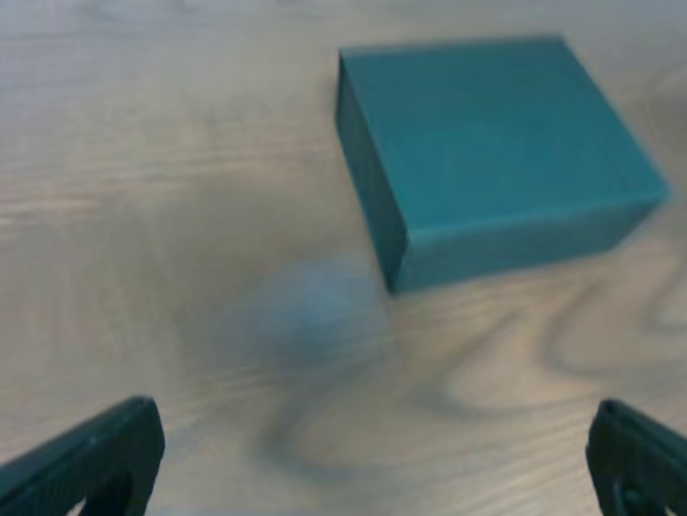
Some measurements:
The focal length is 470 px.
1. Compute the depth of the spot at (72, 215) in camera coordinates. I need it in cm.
36.5
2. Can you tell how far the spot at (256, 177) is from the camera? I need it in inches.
15.7
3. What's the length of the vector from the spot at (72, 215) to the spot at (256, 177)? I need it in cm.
14.3
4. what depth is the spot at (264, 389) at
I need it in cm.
31.1
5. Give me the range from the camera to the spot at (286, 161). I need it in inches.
16.1
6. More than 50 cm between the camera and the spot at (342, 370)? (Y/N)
N
